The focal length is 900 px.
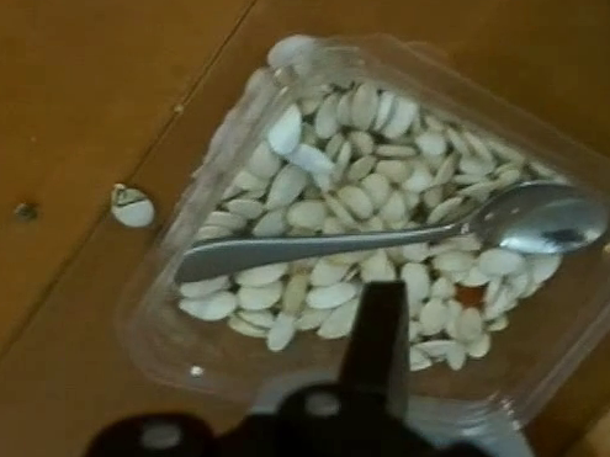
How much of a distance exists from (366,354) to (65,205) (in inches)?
10.01

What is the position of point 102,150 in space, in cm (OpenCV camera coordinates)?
(-7.2, -2.9, 35.5)

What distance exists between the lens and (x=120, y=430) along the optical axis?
11.6 cm

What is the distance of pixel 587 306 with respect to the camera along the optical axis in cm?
39.4

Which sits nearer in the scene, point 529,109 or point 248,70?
point 248,70

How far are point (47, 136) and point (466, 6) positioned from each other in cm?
16.1

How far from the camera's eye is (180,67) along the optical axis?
34.1cm

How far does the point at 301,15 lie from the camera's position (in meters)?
0.335

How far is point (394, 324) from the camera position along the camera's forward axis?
0.141 m

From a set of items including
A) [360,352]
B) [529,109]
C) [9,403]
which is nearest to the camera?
[360,352]

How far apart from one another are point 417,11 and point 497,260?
10.4 cm

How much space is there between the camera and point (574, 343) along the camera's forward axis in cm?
40.4

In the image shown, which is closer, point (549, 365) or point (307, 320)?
point (307, 320)

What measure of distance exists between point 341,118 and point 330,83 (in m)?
0.015

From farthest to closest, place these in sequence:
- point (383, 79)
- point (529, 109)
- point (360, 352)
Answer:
point (529, 109)
point (383, 79)
point (360, 352)

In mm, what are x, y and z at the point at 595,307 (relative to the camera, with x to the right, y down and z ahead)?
(131, 36, 396)

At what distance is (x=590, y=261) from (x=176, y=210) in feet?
0.570

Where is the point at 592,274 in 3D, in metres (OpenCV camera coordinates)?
(0.125, 0.020, 0.384)

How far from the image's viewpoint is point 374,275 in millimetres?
352

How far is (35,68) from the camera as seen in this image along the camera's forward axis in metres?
0.332

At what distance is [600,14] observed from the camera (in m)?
0.355

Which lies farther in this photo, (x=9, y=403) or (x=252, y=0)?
(x=9, y=403)

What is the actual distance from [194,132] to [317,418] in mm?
253
